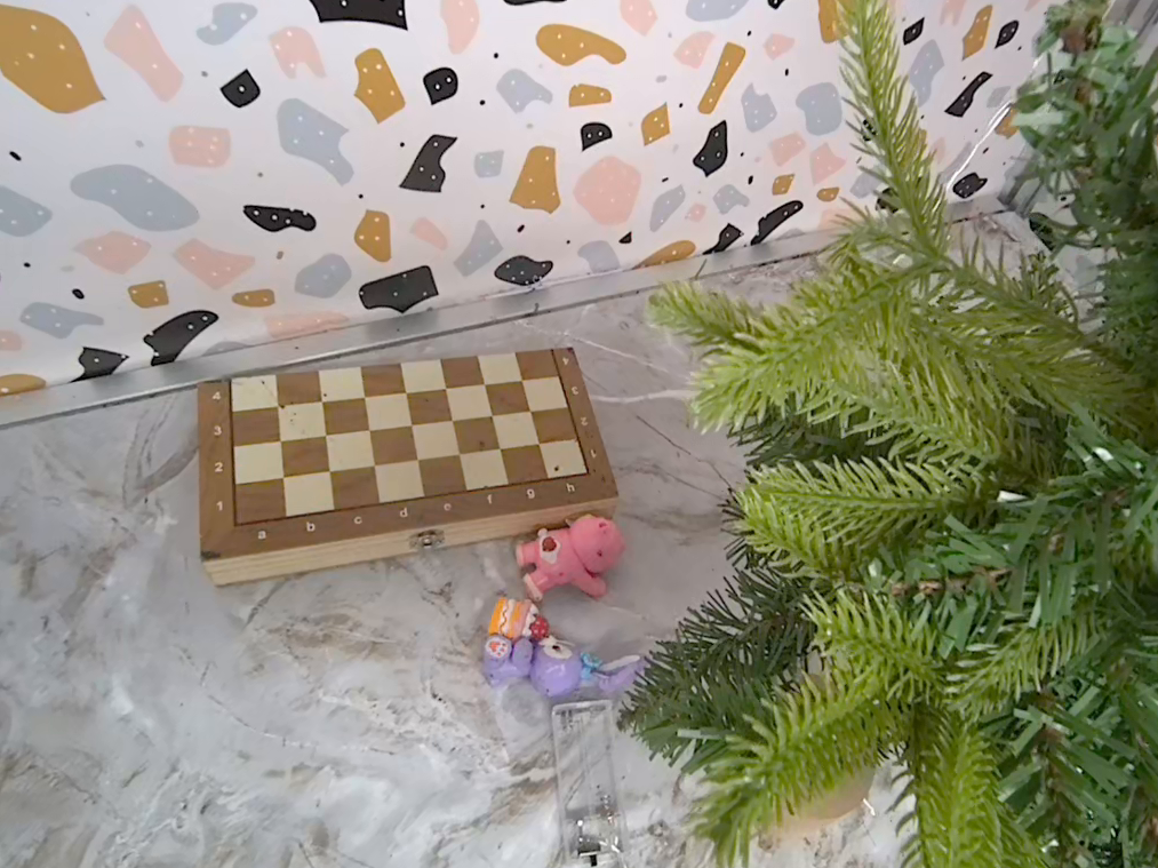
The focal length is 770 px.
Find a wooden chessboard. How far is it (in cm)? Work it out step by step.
Position in the image: (375, 461)
Opposite edges: (199, 485), (595, 422)
Span in pixels = √((595 - 199)² + (485 - 422)²) = 401 px
Actual span ≈ 23.5 cm
Depth = focal length · actual span / span in pixels = 770 · 23.5 / 401 = 45.1 cm
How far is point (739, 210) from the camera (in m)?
0.678
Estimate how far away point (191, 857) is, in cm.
37.1
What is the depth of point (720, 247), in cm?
70.5
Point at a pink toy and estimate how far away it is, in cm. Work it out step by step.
Position in the image: (574, 551)
Opposite edges: (518, 559), (621, 555)
Span in pixels = √((621 - 518)² + (559 - 555)²) = 103 px
Actual span ≈ 6.3 cm
Depth = focal length · actual span / span in pixels = 770 · 6.3 / 103 = 47.1 cm
